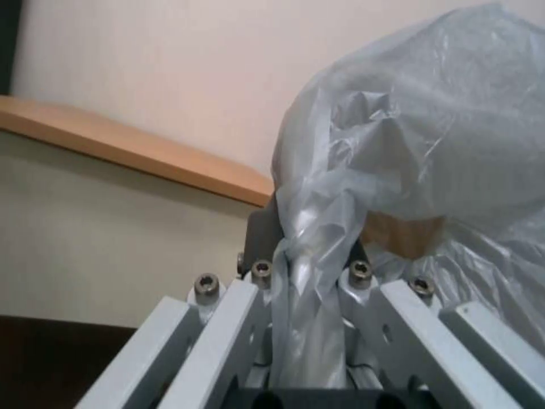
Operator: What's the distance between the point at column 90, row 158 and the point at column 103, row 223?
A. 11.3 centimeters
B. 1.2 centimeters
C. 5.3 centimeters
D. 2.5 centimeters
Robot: C
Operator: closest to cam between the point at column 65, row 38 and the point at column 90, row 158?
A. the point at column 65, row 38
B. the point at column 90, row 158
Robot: B
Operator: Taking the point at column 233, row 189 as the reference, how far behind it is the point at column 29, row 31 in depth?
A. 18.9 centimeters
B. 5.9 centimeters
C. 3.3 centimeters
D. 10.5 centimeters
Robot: A
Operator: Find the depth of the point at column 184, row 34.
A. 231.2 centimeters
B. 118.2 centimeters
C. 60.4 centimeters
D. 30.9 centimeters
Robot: C
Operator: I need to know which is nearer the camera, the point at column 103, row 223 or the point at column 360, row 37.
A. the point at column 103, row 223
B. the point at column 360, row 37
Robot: A
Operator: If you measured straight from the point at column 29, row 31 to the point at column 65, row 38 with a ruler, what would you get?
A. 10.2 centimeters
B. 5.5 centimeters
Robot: B
